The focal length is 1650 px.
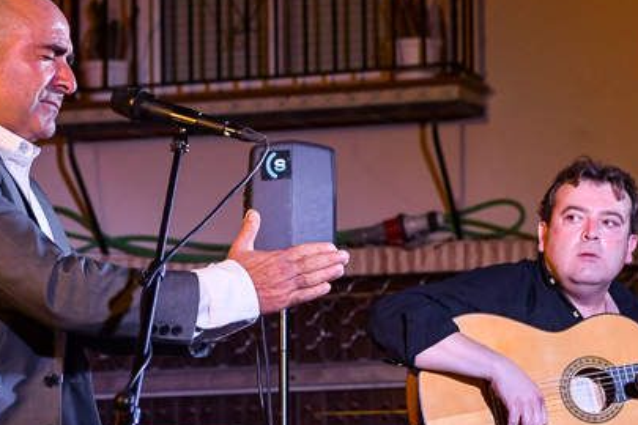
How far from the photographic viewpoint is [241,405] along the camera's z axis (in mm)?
6453

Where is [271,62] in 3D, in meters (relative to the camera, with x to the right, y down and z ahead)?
(-0.20, -0.65, 7.13)

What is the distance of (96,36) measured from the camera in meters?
7.11

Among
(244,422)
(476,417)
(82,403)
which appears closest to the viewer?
(82,403)

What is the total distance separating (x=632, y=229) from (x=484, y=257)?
2120 mm

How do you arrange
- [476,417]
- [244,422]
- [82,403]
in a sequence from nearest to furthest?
[82,403]
[476,417]
[244,422]

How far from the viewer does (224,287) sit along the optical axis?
9.38 feet

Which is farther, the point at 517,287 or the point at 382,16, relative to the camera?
the point at 382,16

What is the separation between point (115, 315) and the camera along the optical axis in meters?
2.79

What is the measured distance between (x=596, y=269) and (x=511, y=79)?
2767mm

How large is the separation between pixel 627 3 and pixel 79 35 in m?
2.31

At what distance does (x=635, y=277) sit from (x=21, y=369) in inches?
143

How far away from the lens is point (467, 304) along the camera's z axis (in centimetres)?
412

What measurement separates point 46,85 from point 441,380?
1311mm

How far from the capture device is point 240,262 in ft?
9.59

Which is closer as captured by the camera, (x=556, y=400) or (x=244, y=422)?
(x=556, y=400)

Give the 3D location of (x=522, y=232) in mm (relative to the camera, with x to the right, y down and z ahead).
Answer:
(814, 79, 6622)

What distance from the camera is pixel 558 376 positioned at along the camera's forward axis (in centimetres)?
402

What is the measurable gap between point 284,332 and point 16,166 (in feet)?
6.11

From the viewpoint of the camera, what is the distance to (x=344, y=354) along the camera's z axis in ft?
21.1

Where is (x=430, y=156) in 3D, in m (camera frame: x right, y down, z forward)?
(0.46, -0.23, 6.82)

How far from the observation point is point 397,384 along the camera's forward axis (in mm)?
6289

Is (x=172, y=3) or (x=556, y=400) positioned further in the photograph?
(x=172, y=3)
